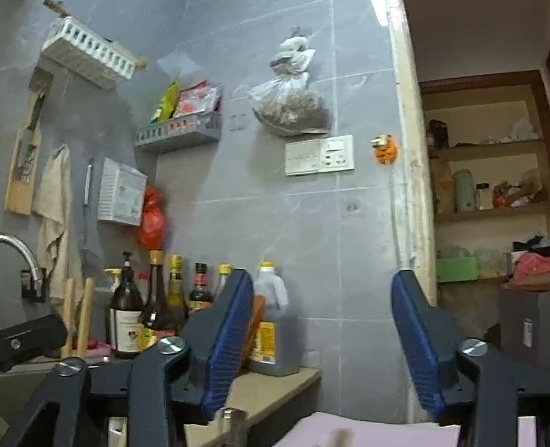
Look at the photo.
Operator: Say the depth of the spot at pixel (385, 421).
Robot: 69.8 cm
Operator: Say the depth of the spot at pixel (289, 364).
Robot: 74.5 cm
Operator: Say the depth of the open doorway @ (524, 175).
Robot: 172.7 cm
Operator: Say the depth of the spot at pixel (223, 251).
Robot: 93.3 cm
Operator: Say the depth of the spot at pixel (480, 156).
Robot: 185.9 cm
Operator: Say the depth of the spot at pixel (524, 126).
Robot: 169.6 cm
